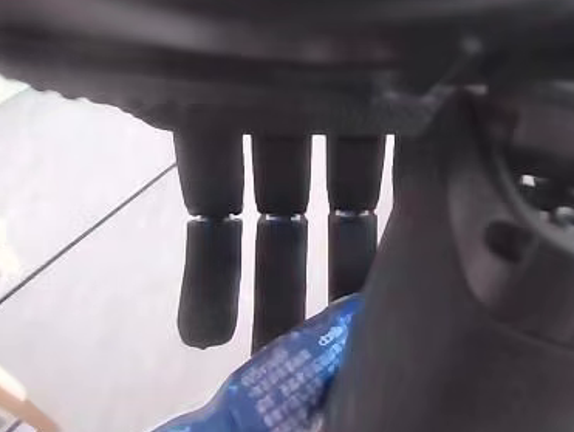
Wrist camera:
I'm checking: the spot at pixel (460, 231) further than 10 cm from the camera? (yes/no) No.
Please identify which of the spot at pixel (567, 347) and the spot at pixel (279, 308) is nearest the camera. The spot at pixel (567, 347).
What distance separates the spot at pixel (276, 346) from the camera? 11.1 cm.
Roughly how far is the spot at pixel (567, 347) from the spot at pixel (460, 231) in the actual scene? 1.8 cm.
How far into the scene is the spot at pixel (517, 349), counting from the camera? 5.3 cm.
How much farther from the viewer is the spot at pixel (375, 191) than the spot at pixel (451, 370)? 7.7 cm.
